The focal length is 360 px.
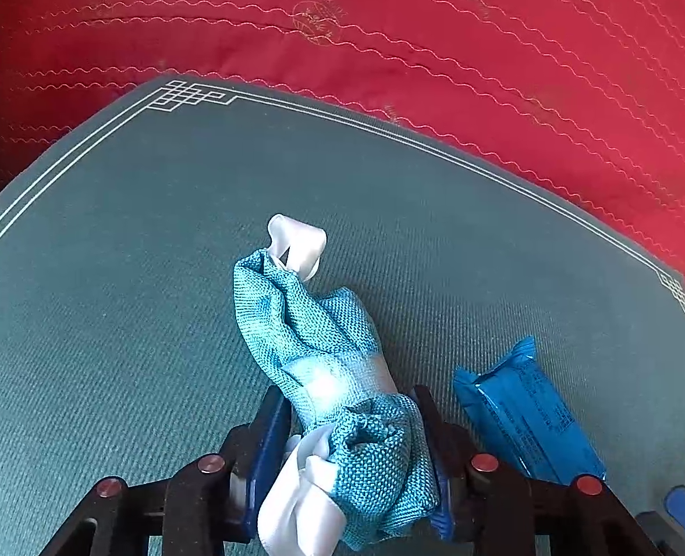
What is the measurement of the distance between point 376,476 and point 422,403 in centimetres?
3.6

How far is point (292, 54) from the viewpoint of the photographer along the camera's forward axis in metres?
0.39

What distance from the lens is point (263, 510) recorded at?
6.5cm

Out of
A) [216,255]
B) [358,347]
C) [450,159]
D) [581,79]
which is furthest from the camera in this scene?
[581,79]

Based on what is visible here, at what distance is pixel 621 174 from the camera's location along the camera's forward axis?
0.43m

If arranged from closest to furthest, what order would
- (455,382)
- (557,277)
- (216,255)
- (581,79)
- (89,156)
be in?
1. (455,382)
2. (216,255)
3. (89,156)
4. (557,277)
5. (581,79)

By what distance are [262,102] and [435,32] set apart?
240 millimetres

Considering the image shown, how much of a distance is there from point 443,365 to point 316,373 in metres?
0.09

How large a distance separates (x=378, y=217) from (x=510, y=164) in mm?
317

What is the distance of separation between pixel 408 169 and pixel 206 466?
271 mm

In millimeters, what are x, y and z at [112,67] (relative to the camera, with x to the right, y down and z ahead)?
(-322, -301, 364)

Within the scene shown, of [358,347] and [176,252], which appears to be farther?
[176,252]

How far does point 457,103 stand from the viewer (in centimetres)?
41.1

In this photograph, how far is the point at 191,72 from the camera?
0.39m

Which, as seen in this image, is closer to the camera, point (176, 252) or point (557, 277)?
point (176, 252)

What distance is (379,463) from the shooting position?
73mm

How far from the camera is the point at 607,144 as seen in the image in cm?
41.0

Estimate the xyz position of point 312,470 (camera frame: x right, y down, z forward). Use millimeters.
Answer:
(-7, 43, 71)

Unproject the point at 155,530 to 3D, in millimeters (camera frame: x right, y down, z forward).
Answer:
(-45, 58, 60)

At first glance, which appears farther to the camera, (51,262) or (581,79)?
(581,79)

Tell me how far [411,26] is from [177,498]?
0.48 m

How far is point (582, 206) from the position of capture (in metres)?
0.47

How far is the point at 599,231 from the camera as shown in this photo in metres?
0.35
